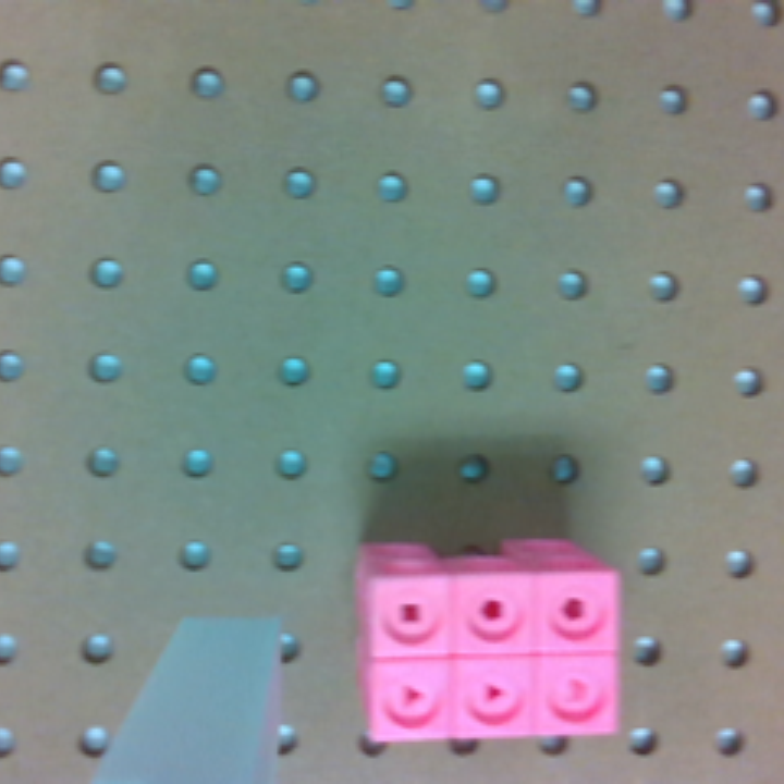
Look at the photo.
Tell me the width of the pink block at (x=579, y=694) in the real world. Answer in centimetres. Format: JSON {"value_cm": 2.0}
Work out how far the pink block at (x=579, y=694) is from the camera's viewpoint. Answer in centimetres. Format: JSON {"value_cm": 24.3}
